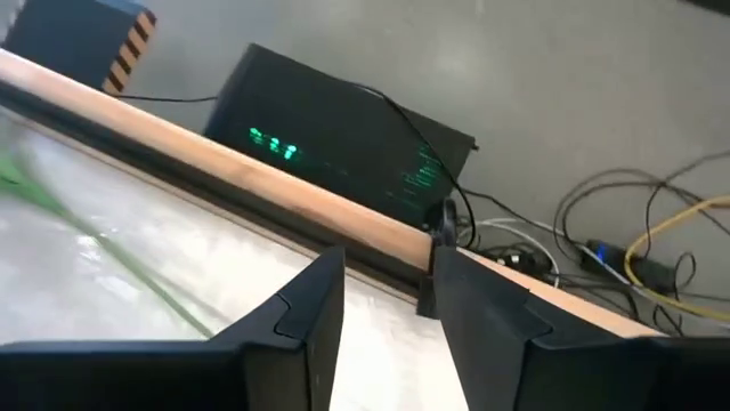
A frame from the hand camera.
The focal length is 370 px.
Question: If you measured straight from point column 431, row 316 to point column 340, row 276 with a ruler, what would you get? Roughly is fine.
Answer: 7 inches

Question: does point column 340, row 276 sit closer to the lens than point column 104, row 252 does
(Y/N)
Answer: Y

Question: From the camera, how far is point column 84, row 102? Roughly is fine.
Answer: 12 inches

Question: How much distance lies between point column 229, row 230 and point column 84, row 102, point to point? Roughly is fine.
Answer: 6 inches

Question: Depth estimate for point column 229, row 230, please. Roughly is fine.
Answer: 11 inches

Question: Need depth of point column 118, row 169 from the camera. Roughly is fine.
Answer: 12 inches

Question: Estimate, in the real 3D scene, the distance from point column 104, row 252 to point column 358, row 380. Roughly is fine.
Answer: 9 inches

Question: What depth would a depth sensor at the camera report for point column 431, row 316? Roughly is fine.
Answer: 10 inches

